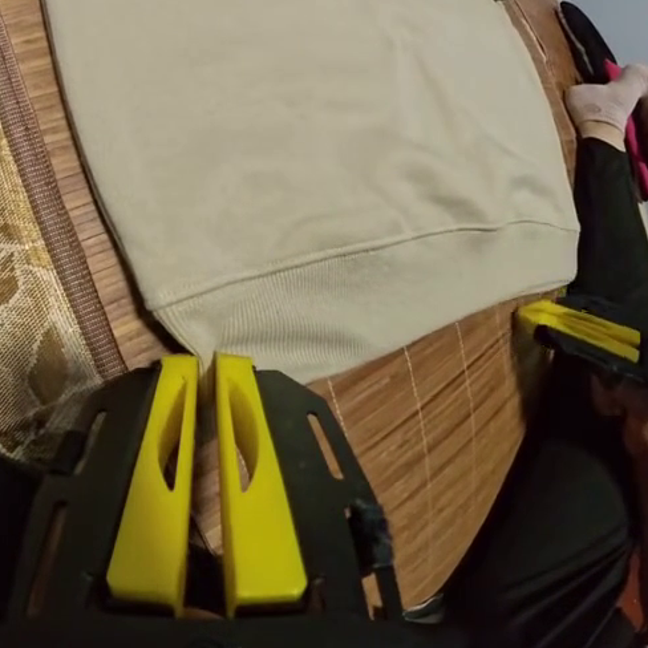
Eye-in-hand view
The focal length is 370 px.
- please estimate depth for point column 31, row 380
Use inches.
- approx. 5.2in
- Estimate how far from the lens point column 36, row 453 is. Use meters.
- approx. 0.134m
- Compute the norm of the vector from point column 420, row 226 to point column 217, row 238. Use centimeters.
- approx. 14.2cm
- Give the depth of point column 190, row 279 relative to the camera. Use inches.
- approx. 6.5in
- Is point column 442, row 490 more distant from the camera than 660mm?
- no
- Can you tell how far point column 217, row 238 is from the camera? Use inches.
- approx. 6.9in
